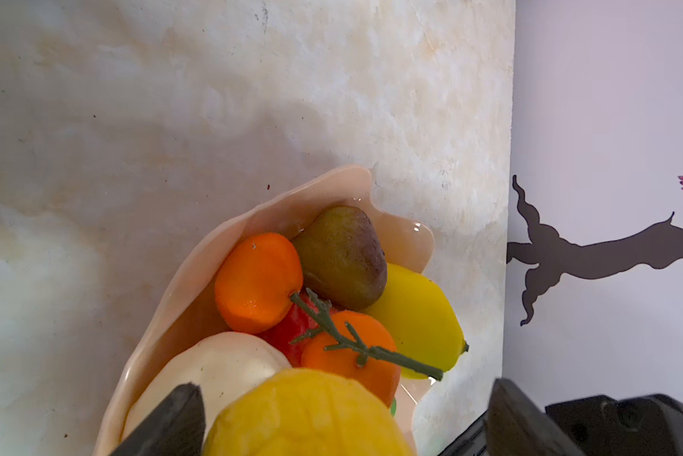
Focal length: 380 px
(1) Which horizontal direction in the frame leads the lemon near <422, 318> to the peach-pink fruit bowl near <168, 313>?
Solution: left
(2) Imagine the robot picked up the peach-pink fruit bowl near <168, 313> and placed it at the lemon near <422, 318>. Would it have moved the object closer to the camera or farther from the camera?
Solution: farther
